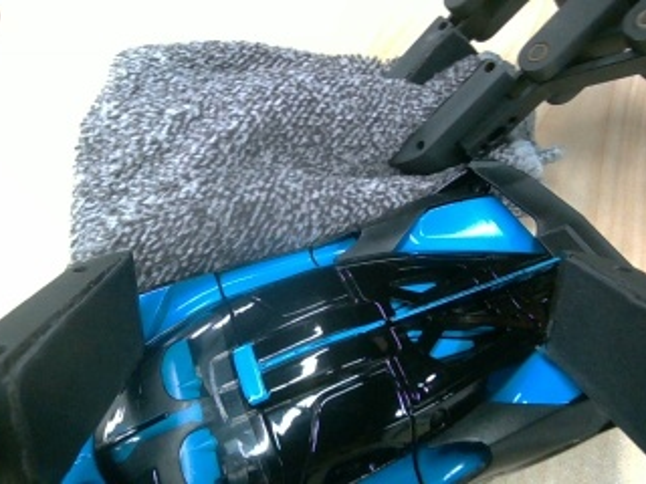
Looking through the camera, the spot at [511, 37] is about 222 mm away.
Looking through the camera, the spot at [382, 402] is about 82 mm away.
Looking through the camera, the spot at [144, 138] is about 114 mm away.
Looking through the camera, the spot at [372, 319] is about 89 mm away.
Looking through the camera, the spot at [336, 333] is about 86 mm away.
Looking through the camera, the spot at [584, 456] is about 111 mm away.
